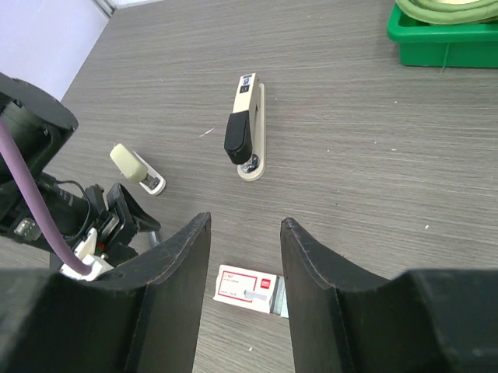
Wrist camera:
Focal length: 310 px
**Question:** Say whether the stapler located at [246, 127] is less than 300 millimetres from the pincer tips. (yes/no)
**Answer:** Yes

